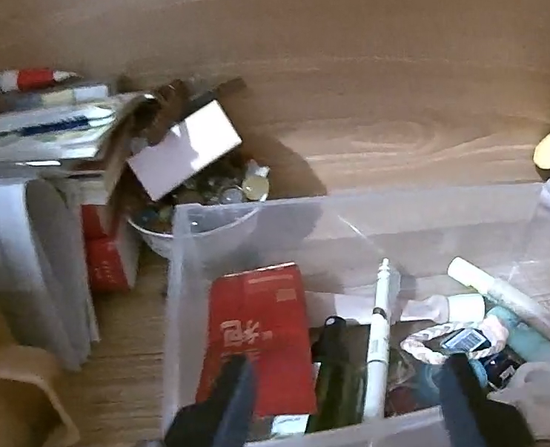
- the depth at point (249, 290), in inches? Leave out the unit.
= 10.3
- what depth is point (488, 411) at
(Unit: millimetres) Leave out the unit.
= 86
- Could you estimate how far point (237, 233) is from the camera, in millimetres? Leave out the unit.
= 285
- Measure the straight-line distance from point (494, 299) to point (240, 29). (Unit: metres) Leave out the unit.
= 0.270
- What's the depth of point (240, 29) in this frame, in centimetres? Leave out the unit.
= 32.6
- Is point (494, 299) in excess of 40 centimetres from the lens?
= No.
